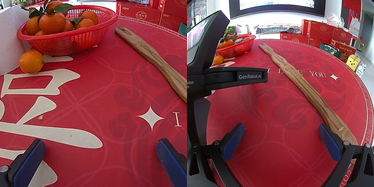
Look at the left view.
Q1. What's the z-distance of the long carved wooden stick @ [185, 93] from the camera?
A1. That's 0.131 m.

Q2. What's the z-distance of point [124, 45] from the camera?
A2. That's 0.213 m.

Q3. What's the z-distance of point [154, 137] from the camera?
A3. That's 0.110 m.

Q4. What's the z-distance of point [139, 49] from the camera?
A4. That's 0.191 m.

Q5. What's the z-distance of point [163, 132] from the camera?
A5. That's 0.112 m.

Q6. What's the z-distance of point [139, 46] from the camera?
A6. That's 0.196 m.

